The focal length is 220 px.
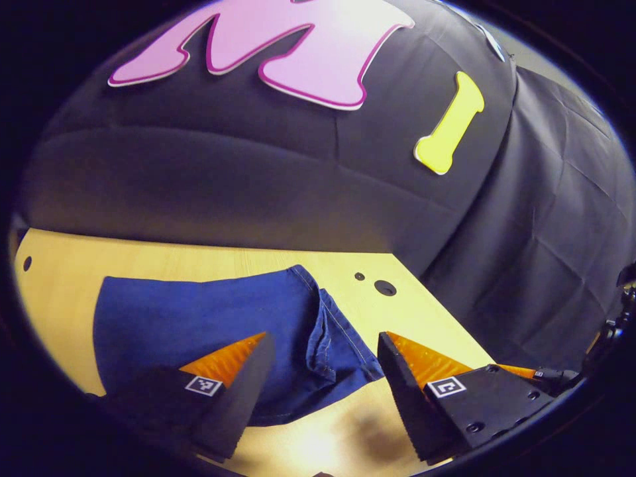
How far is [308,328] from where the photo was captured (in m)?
0.273

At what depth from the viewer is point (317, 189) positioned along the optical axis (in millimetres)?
348

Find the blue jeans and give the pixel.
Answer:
(197, 317)

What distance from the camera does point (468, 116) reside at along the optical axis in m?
0.302

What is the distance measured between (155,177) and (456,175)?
0.623 m

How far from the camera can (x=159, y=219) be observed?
28.3 centimetres

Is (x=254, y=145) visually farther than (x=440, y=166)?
No

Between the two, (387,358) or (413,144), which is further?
(413,144)

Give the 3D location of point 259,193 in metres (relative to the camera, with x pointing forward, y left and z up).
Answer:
(0.317, 0.092, 0.081)

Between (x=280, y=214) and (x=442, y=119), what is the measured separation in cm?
37.9

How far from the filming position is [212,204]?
0.989 feet

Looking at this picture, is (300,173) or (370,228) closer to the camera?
(300,173)

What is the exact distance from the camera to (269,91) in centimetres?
19.5

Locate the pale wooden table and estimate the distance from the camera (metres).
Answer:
(169, 248), 0.326 metres

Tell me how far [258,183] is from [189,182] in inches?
4.23

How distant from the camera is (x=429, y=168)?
1.273 ft

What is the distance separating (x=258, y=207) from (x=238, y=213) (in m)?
0.037

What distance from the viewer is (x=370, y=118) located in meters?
0.267

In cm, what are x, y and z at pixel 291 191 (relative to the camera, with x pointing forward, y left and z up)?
(33.5, 4.4, 8.7)
